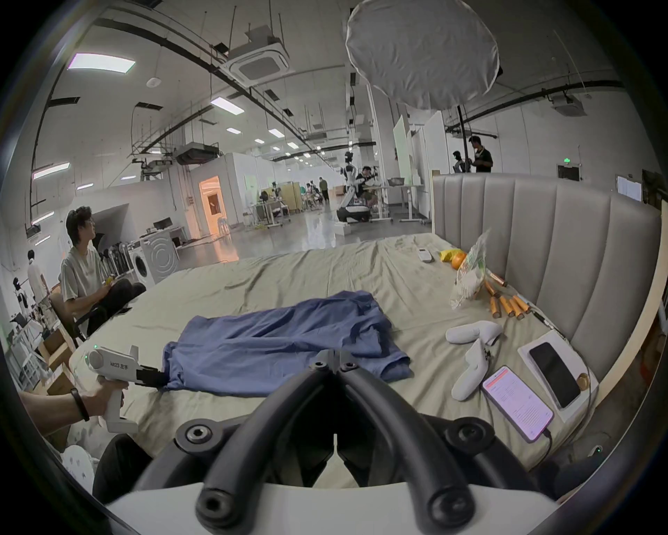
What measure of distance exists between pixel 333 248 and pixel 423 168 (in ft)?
10.578

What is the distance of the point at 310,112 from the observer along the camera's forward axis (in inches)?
241.32

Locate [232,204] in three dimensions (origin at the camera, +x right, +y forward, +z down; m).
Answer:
(-3.812, 6.526, -2.357)

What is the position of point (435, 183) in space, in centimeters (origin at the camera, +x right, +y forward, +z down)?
(57.0, 95.3, -47.2)

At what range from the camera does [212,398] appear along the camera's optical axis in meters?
0.310

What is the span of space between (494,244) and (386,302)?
0.453 meters

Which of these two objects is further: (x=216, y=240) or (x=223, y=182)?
(x=223, y=182)

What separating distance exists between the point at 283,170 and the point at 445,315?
7.751 metres

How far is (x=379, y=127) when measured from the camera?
486.0 cm

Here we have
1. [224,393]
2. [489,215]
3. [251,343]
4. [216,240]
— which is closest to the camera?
[224,393]

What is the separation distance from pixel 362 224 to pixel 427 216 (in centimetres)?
134.9

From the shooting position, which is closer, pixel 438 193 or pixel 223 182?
pixel 438 193

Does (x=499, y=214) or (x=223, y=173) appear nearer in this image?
(x=499, y=214)

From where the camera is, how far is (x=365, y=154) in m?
6.399

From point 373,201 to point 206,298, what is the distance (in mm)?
4714

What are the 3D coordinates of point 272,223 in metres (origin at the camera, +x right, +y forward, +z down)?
(-1.916, 5.828, -1.358)

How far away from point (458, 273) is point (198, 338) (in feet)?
2.650

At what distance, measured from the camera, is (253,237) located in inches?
192.57

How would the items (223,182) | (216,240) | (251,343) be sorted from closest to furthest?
(251,343) → (216,240) → (223,182)

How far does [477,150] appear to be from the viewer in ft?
9.171

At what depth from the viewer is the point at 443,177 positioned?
33.54 inches

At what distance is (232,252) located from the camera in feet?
12.602

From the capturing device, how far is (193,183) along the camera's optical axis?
20.400 ft
